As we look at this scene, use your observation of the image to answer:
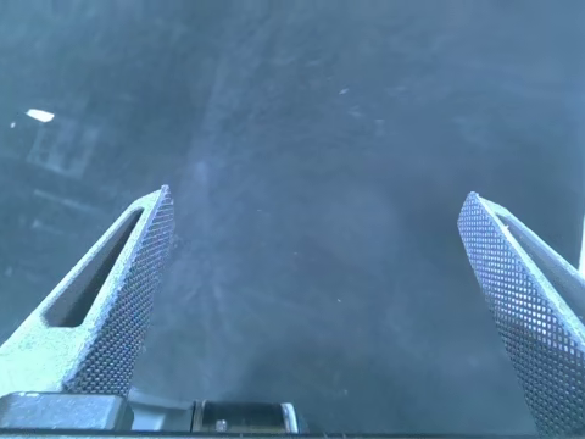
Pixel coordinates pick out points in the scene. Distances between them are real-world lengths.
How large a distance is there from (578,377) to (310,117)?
0.982 feet

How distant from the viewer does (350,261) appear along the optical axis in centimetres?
33.1

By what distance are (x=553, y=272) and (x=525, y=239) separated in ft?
0.038

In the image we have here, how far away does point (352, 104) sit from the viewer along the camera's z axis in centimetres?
35.3

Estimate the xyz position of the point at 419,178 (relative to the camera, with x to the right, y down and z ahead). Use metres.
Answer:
(0.110, -0.035, 0.345)

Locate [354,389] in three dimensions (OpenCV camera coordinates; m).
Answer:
(0.049, 0.136, 0.316)

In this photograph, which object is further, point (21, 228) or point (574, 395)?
point (21, 228)

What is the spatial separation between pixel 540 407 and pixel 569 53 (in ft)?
1.317

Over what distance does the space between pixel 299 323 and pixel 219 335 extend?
6.5 cm

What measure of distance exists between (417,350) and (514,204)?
0.498ft

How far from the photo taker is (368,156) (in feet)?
1.135

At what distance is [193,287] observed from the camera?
32.2 cm

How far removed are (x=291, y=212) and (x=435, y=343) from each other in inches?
6.28

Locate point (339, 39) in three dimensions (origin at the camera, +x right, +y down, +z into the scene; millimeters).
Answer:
(43, -165, 364)

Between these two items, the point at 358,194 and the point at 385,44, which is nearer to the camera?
the point at 358,194

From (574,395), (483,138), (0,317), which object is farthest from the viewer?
(483,138)

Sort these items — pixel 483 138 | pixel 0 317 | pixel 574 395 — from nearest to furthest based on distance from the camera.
pixel 574 395 < pixel 0 317 < pixel 483 138

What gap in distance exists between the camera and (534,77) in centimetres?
36.6

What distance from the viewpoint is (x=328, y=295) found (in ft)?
1.069

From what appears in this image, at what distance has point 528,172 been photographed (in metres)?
0.349

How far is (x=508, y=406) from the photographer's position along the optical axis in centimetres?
31.9

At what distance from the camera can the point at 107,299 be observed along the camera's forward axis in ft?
0.286

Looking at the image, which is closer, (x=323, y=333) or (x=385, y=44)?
(x=323, y=333)
